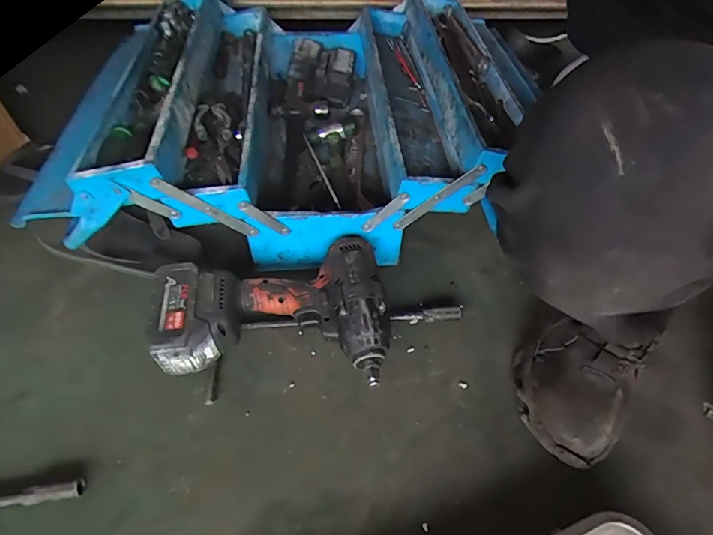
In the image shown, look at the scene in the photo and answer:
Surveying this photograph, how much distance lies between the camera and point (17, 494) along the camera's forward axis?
1.462ft

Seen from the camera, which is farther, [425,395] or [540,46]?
[540,46]

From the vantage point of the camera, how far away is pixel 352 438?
494mm

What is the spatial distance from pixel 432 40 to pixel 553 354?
50.3cm

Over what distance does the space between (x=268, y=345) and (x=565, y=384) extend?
341 millimetres

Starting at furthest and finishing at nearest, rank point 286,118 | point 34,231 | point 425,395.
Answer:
point 286,118 → point 34,231 → point 425,395

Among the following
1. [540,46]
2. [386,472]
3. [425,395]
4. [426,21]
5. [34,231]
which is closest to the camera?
[386,472]

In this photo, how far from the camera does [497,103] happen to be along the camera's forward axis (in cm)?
67.8

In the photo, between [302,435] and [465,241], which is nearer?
[302,435]

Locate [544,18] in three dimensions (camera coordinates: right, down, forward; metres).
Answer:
(0.438, -0.579, 1.037)

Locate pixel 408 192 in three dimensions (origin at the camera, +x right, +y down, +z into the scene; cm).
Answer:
(6.4, -9.1, 54.7)

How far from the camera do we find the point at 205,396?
1.705ft

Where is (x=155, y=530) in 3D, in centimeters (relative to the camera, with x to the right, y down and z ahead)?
(-18.6, 24.5, 43.7)

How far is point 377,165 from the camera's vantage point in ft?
2.557

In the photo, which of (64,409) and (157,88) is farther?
(157,88)

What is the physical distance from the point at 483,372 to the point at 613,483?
167 mm

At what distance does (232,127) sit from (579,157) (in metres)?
0.502

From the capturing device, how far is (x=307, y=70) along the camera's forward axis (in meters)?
0.839

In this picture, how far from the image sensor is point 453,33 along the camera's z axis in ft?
2.654

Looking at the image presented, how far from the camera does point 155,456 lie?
0.479 m

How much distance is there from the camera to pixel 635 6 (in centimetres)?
25.2

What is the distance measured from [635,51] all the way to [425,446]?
0.415m

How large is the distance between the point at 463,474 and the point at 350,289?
0.743ft
